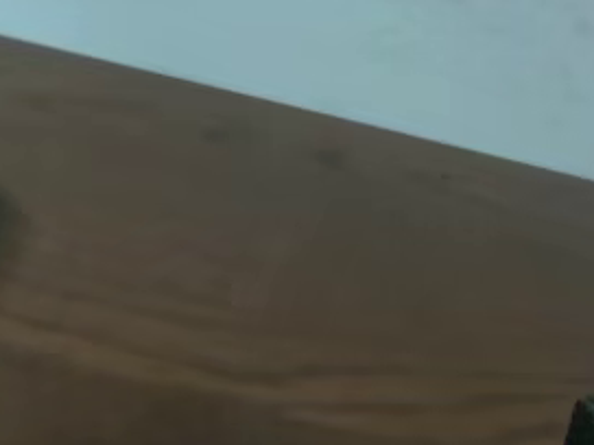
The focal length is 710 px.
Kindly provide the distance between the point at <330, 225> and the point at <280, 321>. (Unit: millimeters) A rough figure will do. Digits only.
110
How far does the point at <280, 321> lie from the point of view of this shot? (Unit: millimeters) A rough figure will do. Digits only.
379
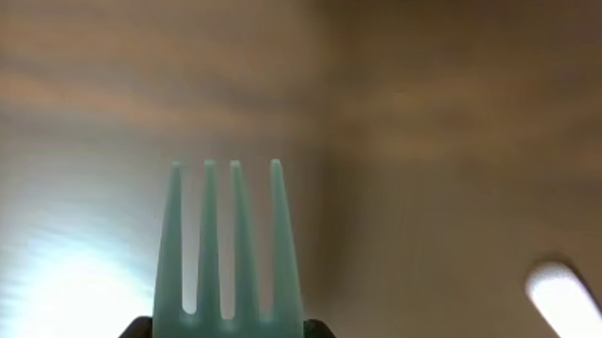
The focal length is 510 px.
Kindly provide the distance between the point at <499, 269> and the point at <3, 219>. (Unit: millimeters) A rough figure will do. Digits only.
237
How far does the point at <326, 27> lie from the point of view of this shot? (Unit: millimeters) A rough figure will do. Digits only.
230
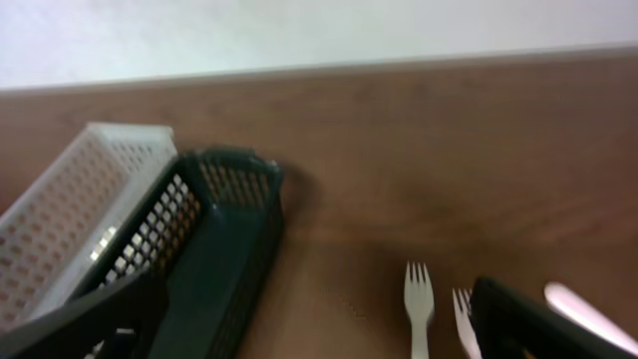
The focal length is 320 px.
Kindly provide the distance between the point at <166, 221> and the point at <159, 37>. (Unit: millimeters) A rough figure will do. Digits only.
366
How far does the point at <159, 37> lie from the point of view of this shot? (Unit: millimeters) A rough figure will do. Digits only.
541
